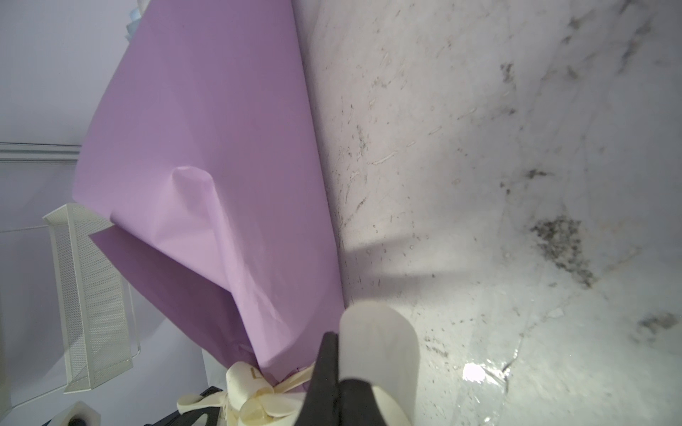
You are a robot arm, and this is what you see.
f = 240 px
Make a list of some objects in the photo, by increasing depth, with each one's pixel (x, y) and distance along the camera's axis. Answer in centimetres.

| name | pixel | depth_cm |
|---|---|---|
| purple paper sheet | [200, 146] | 12.8 |
| white mesh basket | [95, 326] | 44.8 |

